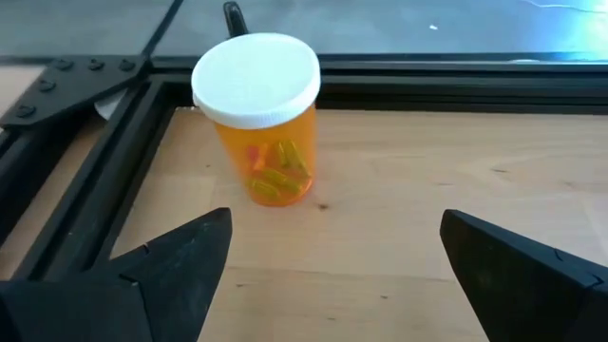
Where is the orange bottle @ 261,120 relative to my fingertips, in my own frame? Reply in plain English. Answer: 2.4cm to the left, 3.8cm up and 0.1cm forward in the hand's frame.
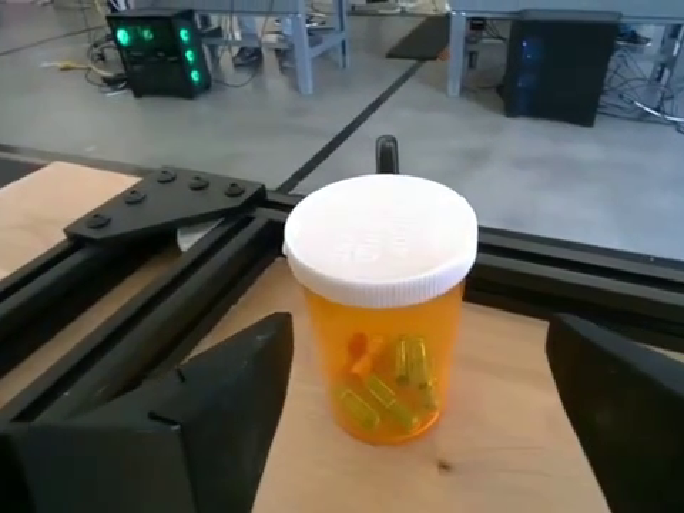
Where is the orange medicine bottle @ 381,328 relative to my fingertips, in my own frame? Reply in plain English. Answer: 0.9cm to the left, 0.7cm up and 0.7cm back in the hand's frame.
